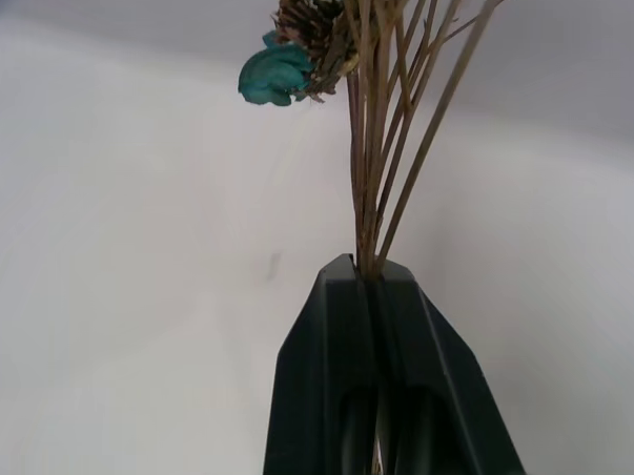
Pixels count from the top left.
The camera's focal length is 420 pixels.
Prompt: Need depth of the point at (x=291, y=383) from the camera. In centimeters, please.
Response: Roughly 6.5cm.

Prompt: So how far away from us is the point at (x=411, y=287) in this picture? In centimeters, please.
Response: 7.9cm or so.

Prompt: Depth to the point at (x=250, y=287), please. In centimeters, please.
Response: The camera is 20.6cm from the point at (x=250, y=287).

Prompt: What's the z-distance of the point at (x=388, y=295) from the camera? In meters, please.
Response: The point at (x=388, y=295) sits about 0.077m away.

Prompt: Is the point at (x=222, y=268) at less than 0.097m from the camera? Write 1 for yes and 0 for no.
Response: 0

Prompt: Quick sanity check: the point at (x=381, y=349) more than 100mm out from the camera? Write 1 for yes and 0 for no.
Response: 0

